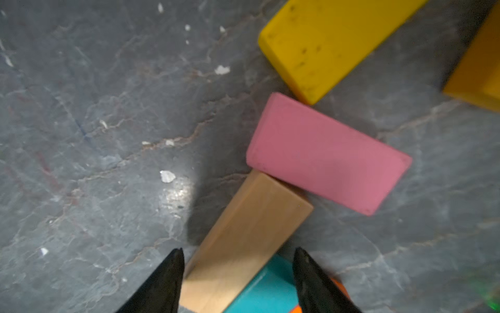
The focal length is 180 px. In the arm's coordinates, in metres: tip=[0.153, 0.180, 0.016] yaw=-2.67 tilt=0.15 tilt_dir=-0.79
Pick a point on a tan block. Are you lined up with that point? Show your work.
Tan block: pixel (243, 233)
Spot straight below the gripper: (243, 256)
Gap right in the image ≈ 0.001 m
Gap up in the image ≈ 0.020 m
Image right, in the arm's axes = (cos(yaw), sin(yaw)) = (cos(-2.67), sin(-2.67)) = (-0.891, -0.454)
Image up, in the arm's axes = (-sin(yaw), cos(yaw)) = (0.454, -0.891)
Move = gap right · image right + gap up · image up = 0.001 · (-0.891, -0.454) + 0.020 · (0.454, -0.891) = (0.008, -0.018) m
Target = tip + move = (0.153, 0.180) + (0.008, -0.018) = (0.161, 0.162) m
Distance to move = √(0.008² + (-0.018)²) = 0.01970 m
Lined up (within 0.02 m)? 0.01970 < 0.02, so yes
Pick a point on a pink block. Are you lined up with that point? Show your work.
Pink block: pixel (327, 154)
Spot straight below the gripper: (243, 256)
Gap right in the image ≈ 0.034 m
Gap up in the image ≈ 0.057 m
Image right, in the arm's axes = (cos(yaw), sin(yaw)) = (cos(-2.67), sin(-2.67)) = (-0.891, -0.454)
Image up, in the arm's axes = (-sin(yaw), cos(yaw)) = (0.454, -0.891)
Move = gap right · image right + gap up · image up = 0.034 · (-0.891, -0.454) + 0.057 · (0.454, -0.891) = (-0.004, -0.066) m
Target = tip + move = (0.153, 0.180) + (-0.004, -0.066) = (0.149, 0.114) m
Distance to move = √((-0.004)² + (-0.066)²) = 0.066 m
Lined up (within 0.02 m)? 0.066 ≥ 0.02, so no
